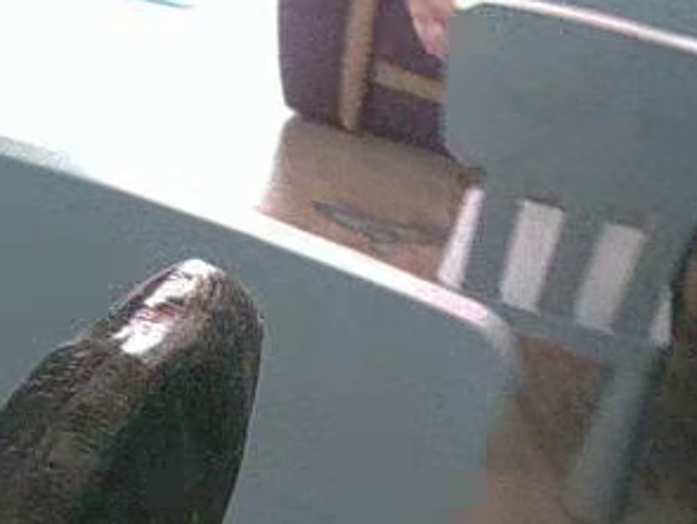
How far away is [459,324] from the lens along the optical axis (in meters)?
0.455

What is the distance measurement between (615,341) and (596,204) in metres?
0.183

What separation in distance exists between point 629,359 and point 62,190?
0.759 m

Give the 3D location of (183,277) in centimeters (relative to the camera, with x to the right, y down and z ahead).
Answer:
(-1.5, 0.1, 9.4)

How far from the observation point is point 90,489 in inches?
2.67

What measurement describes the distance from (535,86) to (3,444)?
35.24 inches

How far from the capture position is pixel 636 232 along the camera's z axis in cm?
101.9

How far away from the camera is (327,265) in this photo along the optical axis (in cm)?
46.8

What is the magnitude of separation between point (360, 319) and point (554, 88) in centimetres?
52.7

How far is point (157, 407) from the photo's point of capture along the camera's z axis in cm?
7.7

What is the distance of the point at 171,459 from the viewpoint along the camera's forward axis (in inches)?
3.17

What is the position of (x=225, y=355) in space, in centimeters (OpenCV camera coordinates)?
(-1.1, 0.9, 9.3)

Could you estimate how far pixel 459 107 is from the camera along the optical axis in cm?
96.1

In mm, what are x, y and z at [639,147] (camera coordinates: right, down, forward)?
(290, -115, 925)

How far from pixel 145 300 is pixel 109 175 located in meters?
0.431

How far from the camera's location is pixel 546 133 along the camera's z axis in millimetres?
949

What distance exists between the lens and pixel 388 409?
0.478 meters

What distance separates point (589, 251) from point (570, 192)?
0.080m
